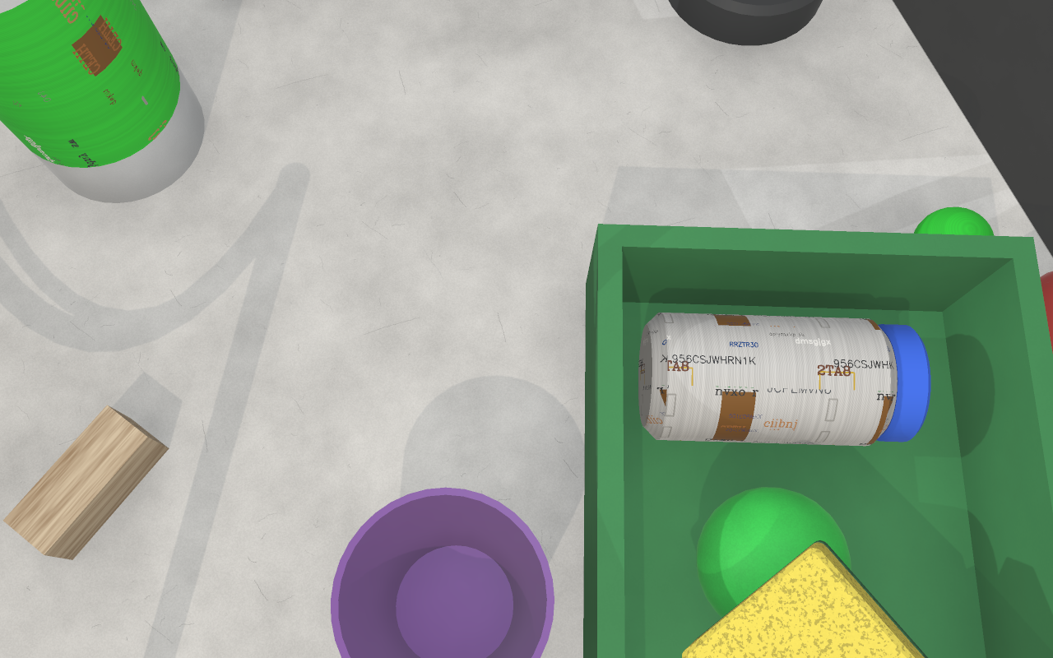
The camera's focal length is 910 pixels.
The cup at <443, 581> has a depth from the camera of forty-three centimetres.
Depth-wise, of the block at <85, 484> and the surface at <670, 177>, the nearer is the block at <85, 484>.
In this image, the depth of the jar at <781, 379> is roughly forty-one centimetres.
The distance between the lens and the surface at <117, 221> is fifty centimetres.
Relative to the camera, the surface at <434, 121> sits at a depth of fifty-two centimetres.
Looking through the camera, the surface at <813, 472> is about forty-five centimetres away.
